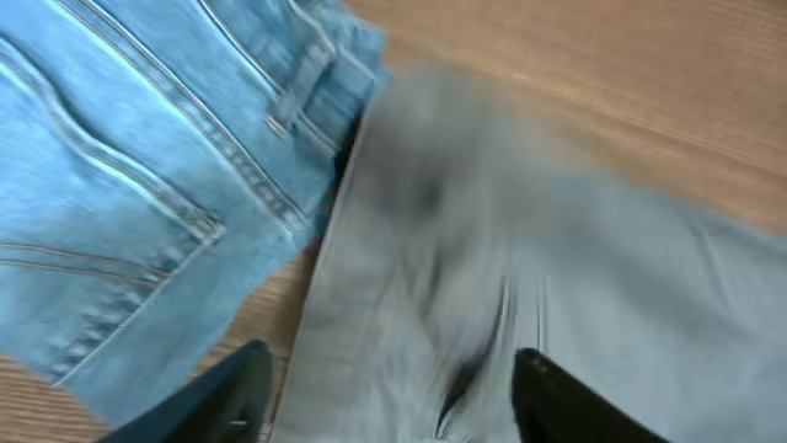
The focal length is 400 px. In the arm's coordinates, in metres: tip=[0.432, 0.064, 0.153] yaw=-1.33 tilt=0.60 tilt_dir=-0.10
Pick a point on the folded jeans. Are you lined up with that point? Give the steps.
Folded jeans: pixel (111, 185)
Spot straight below the gripper: (336, 300)
Offset right in the picture ≈ -0.107 m
Offset up in the picture ≈ 0.057 m
Picture right, in the arm's axes = (cos(yaw), sin(yaw)) = (cos(-1.33), sin(-1.33)) = (0.238, -0.971)
Picture up, in the arm's axes = (-sin(yaw), cos(yaw)) = (0.971, 0.238)
Move = offset right × picture right + offset up × picture up = -0.107 × (0.238, -0.971) + 0.057 × (0.971, 0.238) = (0.030, 0.117) m
Goal = tip + move = (0.432, 0.064) + (0.030, 0.117) = (0.462, 0.181) m
Length of the move = √(0.030² + 0.117²) = 0.121 m
Lined up (within 0.02 m)? 0.121 ≥ 0.02, so no
